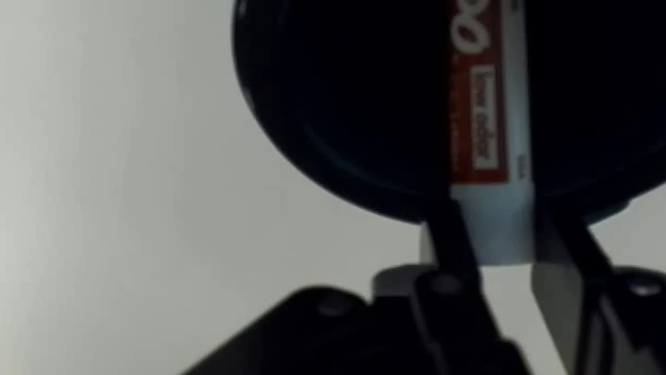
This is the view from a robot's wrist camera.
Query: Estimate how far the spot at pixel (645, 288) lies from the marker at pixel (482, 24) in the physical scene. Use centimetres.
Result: roughly 6.8 cm
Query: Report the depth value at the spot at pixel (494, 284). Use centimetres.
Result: roughly 36.5 cm
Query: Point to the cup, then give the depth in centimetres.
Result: (248, 28), 14.6 cm
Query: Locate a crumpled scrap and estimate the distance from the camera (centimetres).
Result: no crumpled scrap in this image
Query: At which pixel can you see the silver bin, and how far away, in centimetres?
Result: not in view
